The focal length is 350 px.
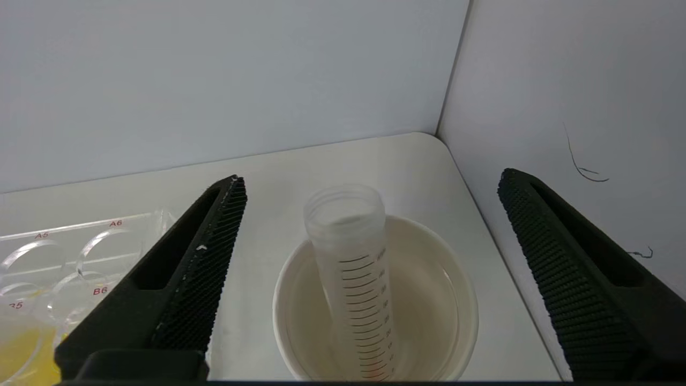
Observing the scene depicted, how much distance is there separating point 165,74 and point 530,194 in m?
0.227

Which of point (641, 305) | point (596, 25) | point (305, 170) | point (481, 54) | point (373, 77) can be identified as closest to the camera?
point (641, 305)

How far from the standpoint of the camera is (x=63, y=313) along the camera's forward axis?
6.43 inches

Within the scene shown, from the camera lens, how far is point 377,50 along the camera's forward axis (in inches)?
9.65

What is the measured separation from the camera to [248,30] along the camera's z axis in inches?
8.50

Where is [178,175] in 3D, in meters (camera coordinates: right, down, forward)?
(-0.141, -0.019, 0.292)

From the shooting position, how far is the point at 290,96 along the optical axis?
0.261 meters

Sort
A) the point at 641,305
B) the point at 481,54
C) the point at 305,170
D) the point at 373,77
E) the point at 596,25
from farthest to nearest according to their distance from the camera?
the point at 305,170 → the point at 373,77 → the point at 481,54 → the point at 596,25 → the point at 641,305

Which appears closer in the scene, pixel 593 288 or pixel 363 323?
pixel 593 288

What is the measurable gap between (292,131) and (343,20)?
9.7 cm

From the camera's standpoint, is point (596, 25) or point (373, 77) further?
point (373, 77)

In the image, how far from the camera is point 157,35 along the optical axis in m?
0.207

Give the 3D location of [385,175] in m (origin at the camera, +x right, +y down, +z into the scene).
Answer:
(0.033, -0.018, 0.288)

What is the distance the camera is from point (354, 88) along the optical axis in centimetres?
26.7

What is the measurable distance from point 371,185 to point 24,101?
240mm

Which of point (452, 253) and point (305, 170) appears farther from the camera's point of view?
point (305, 170)

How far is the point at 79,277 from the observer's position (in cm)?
17.4

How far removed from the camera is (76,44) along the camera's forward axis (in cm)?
20.2

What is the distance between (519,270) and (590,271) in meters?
0.155

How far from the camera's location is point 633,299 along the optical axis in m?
0.073

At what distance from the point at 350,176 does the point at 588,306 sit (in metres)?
0.220

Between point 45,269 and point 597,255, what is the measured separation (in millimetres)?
229

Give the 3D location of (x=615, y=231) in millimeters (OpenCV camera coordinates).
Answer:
(113, 14, 144)
